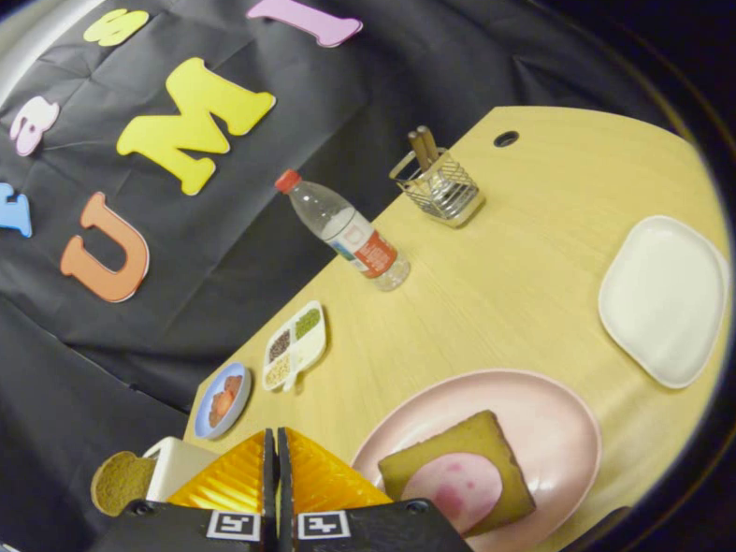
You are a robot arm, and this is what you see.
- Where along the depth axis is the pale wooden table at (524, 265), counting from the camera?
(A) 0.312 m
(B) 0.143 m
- A
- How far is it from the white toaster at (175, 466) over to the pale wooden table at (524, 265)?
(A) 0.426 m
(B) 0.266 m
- A
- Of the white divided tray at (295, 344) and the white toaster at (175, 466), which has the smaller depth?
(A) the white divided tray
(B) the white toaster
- B
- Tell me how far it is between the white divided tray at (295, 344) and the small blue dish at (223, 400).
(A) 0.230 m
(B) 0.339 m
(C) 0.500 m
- A
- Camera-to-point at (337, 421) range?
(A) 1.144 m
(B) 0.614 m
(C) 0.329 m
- C
